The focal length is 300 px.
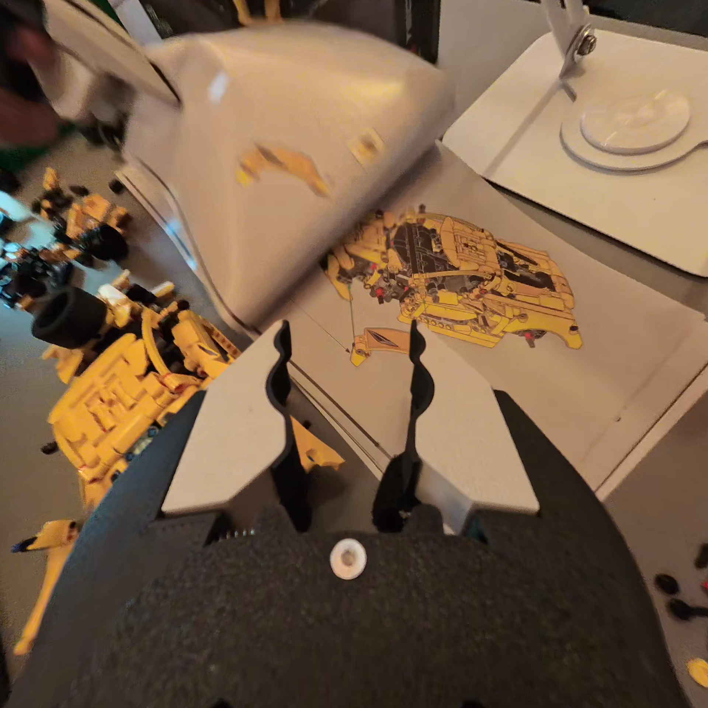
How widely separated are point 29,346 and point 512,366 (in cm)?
43.9

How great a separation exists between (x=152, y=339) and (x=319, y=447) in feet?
0.40

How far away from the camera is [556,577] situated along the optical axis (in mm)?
51

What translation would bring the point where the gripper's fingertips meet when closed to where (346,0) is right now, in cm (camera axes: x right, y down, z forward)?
(-0.5, -26.5, 8.4)

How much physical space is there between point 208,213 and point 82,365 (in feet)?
0.48

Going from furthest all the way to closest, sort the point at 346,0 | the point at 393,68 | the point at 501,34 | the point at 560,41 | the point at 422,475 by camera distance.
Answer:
the point at 501,34, the point at 346,0, the point at 560,41, the point at 393,68, the point at 422,475

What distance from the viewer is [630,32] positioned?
24.2cm

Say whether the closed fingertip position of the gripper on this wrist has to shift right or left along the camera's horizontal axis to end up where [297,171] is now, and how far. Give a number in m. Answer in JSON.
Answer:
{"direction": "left", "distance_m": 0.034}

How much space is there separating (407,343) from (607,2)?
66.95 inches

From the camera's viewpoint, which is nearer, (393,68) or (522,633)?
(522,633)

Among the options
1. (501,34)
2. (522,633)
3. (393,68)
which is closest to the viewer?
(522,633)

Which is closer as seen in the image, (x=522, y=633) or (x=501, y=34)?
(x=522, y=633)

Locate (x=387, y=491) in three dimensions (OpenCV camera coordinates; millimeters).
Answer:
(20, 84, 182)

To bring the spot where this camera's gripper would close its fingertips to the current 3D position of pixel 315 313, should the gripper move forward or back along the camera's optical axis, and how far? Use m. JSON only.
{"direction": "forward", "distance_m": 0.058}

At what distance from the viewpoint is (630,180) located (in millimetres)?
203

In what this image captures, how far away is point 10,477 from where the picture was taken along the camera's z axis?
252mm

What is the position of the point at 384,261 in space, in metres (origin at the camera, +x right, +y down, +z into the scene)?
(0.021, -0.065, 0.211)

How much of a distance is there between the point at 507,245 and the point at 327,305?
13.1 centimetres

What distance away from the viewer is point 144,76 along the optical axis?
185 millimetres

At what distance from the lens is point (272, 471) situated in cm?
6.8

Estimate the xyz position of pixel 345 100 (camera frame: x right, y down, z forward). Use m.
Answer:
(-0.005, -0.155, 0.182)

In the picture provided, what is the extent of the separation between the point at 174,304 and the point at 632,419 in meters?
0.30

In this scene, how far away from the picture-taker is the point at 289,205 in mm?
188

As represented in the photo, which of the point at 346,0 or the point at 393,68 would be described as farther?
the point at 346,0

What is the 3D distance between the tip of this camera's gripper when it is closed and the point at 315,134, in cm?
12.7

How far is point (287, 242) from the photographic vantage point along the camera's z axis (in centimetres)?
19.1

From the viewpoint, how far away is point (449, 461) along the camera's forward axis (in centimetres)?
7.0
